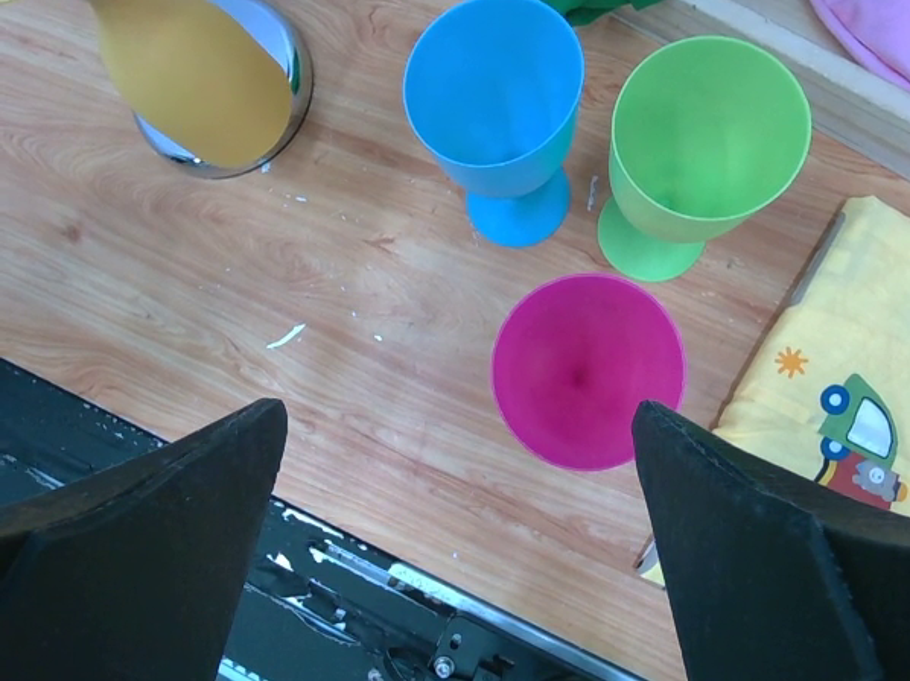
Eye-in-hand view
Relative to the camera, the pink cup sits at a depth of 12.8 in.
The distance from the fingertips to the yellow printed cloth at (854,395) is 13.0 in.
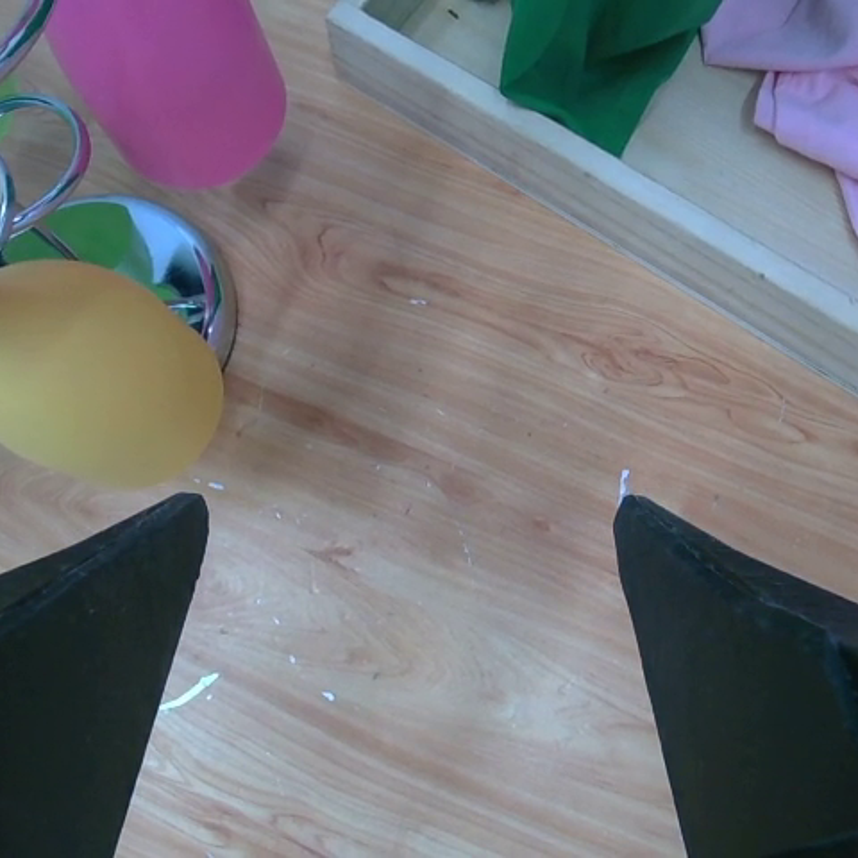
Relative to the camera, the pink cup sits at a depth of 10.0 in.
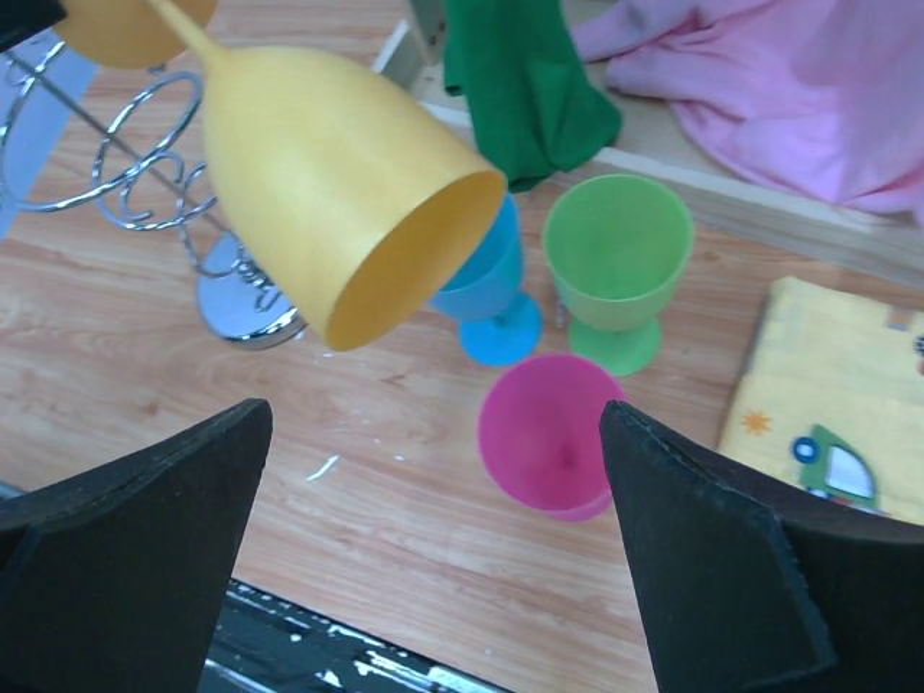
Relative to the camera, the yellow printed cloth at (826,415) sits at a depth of 15.6 in.
